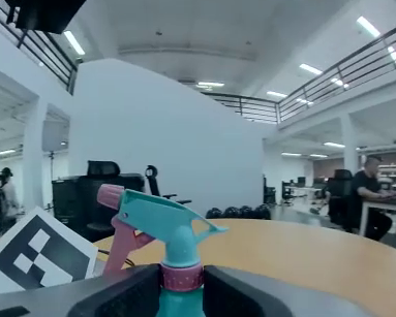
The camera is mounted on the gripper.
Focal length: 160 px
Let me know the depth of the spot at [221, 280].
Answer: 7.1 centimetres
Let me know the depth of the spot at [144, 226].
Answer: 9.5 centimetres
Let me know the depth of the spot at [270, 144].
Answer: 486.4 centimetres
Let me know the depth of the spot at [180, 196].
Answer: 249.4 centimetres
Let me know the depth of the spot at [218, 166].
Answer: 287.2 centimetres
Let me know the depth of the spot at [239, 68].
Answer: 427.6 centimetres
